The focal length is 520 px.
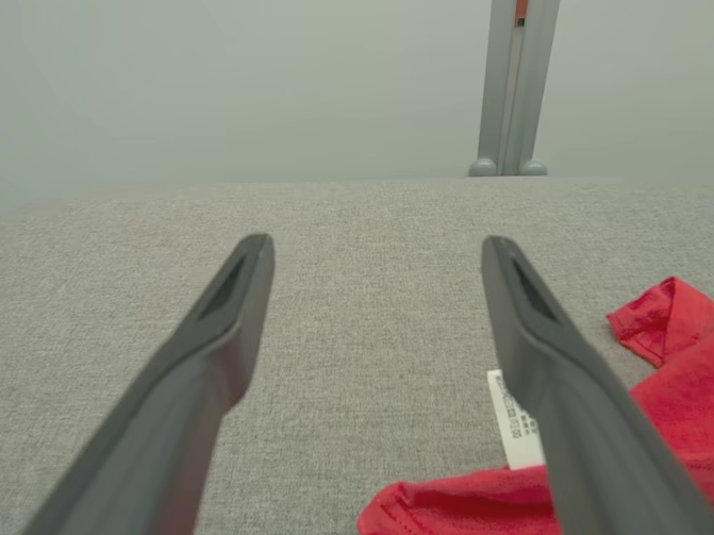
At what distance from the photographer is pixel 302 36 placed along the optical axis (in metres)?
0.639

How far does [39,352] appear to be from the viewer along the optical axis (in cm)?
27.6

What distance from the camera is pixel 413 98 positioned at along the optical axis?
2.257 feet

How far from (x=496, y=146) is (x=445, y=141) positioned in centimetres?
7.4

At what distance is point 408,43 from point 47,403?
22.45 inches

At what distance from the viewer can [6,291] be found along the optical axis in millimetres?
323

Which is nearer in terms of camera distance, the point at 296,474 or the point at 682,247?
the point at 296,474

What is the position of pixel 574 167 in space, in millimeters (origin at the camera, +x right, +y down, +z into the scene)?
(314, -145, 736)

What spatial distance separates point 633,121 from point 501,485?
2.196ft

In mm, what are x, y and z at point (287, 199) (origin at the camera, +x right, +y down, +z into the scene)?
(-53, -53, 399)

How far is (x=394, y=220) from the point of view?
0.365 meters

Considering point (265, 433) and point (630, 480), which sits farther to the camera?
point (265, 433)

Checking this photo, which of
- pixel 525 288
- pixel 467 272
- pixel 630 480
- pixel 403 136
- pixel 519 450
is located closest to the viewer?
pixel 630 480

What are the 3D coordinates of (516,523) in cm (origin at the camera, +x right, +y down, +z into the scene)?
(5.6, 9.0, 18.8)

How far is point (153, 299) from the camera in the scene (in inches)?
11.97

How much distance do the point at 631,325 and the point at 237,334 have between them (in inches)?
9.03

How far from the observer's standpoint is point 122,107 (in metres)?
0.693

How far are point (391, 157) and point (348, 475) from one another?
1.911 feet

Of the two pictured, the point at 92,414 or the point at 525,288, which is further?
the point at 92,414

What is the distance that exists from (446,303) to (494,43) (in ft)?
1.605

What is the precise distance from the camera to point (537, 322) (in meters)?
0.085

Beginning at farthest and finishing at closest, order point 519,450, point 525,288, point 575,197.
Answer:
point 575,197, point 519,450, point 525,288

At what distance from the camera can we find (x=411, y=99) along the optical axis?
0.688 meters
